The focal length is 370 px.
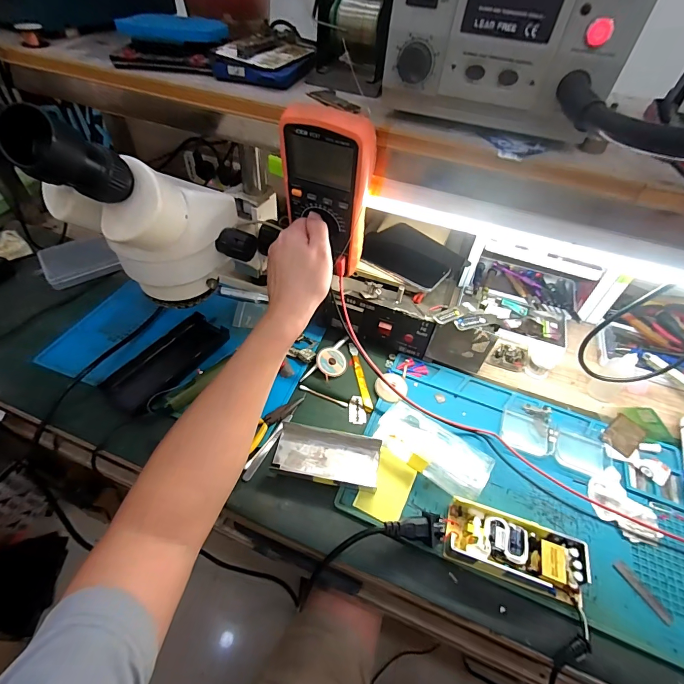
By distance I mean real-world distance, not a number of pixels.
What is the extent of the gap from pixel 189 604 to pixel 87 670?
906 mm

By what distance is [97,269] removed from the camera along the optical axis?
2.062 feet

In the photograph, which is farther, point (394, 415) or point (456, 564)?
point (394, 415)

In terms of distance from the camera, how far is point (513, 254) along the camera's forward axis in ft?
2.057

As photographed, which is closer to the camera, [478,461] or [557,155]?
[557,155]

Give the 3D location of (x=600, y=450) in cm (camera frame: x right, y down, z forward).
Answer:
(32.5, 13.6, 46.2)

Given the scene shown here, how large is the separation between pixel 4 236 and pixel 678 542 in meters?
1.062

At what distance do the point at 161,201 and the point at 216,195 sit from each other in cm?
8.4

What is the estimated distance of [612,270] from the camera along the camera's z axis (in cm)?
56.8

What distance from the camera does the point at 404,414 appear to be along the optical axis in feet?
1.495

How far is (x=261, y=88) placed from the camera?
0.413 meters

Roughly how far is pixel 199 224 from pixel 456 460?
0.372 metres

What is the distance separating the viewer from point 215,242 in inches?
15.69

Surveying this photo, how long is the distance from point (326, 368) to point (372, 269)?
0.512 feet

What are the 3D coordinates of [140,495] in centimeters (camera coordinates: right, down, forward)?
(-16.4, 12.5, 29.4)

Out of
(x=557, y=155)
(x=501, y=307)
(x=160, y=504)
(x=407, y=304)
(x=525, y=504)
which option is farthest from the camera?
(x=501, y=307)

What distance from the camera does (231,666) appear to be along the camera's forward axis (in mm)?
870

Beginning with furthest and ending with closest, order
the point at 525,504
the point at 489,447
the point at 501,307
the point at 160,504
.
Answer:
the point at 501,307, the point at 489,447, the point at 525,504, the point at 160,504

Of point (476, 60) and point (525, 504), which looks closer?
point (476, 60)

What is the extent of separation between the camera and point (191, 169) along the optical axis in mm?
794

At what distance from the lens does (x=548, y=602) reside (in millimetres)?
350

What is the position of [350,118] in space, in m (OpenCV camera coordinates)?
(0.008, -0.200, 0.330)

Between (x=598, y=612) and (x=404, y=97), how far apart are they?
0.526 meters
